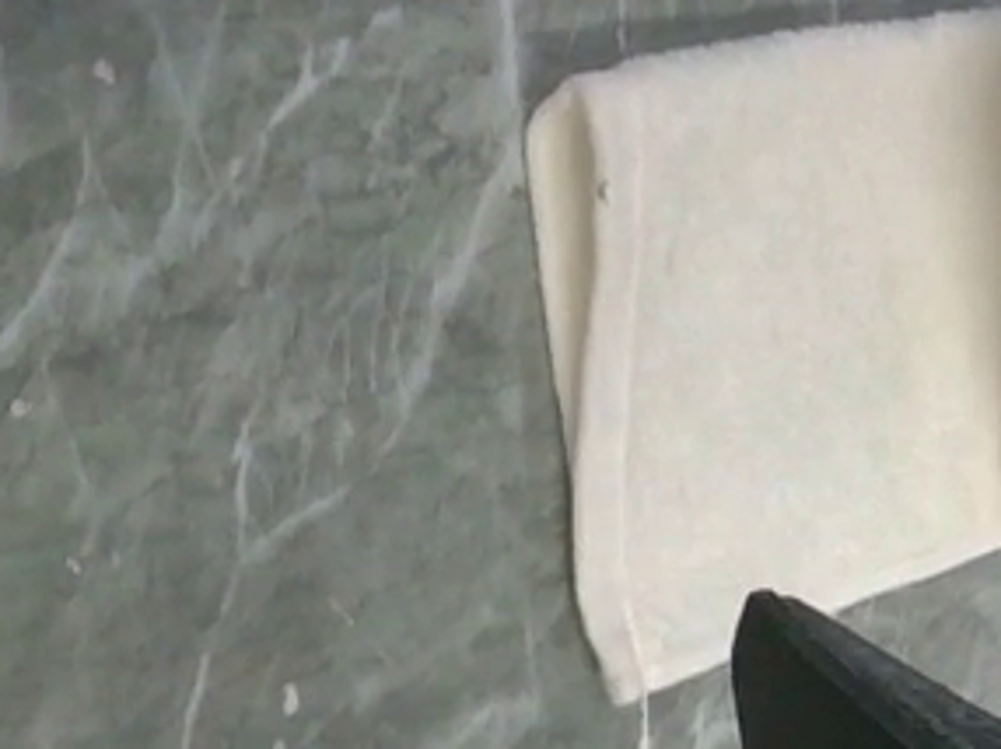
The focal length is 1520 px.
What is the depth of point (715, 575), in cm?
39.6
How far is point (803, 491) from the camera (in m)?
0.41
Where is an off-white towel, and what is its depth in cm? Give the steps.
Position in the image: (880, 386)
Endpoints: (931, 18), (994, 546)
Size in pixels = √((994 − 931)² + (546 − 18)²) = 532 px
True size ≈ 15.5 cm
Depth = focal length × true size / size in pixels = 1520 × 15.5 / 532 = 44.3 cm
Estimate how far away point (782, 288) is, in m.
0.40
